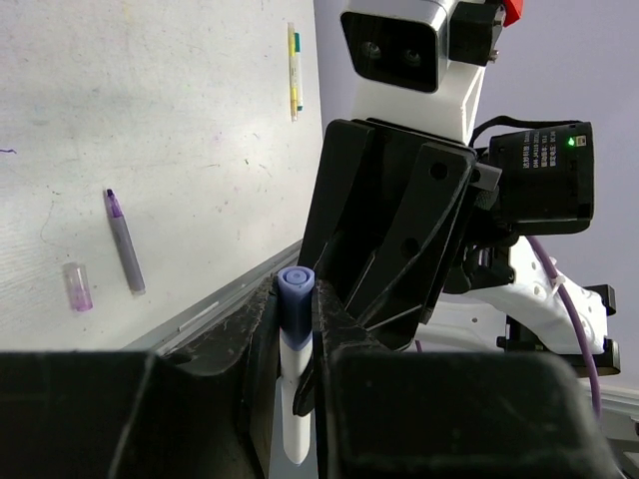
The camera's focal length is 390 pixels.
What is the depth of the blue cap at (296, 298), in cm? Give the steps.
True size ≈ 2.9 cm
Opposite edges: (296, 266), (296, 349)
Size in the image = 349 − 266 = 83 px
Depth = focal length × true size / size in the image = 390 × 2.9 / 83 = 13.6 cm
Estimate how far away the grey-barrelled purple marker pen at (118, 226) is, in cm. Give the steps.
True size ≈ 10.2 cm
Opposite edges: (107, 189), (139, 293)
Size in the image = √((139 − 107)² + (293 − 189)²) = 109 px
Depth = focal length × true size / size in the image = 390 × 10.2 / 109 = 36.5 cm
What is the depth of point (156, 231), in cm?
40.4
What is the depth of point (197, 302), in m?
0.47
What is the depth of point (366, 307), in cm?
16.0
